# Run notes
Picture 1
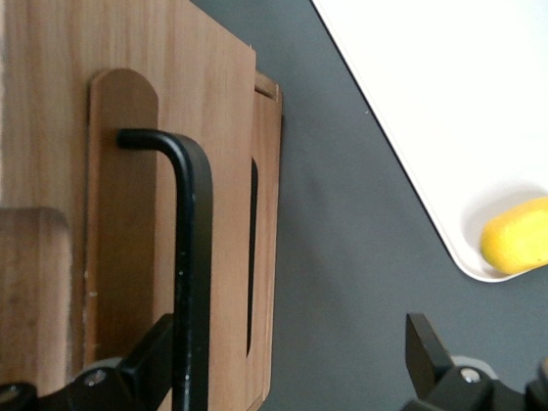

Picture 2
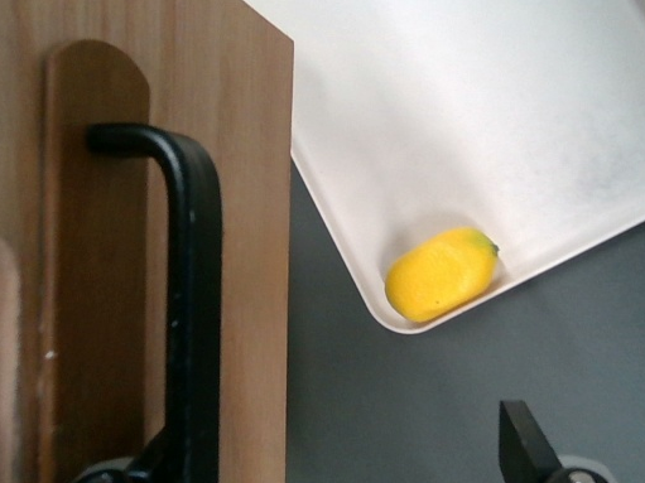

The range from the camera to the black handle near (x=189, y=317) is 11.0 centimetres.
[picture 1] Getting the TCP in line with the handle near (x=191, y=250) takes 2.9 centimetres to the left and 3.9 centimetres up.
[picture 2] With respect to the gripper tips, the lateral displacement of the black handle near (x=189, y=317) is 3.4 centimetres to the left.
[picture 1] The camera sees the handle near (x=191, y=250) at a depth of 11.9 centimetres.
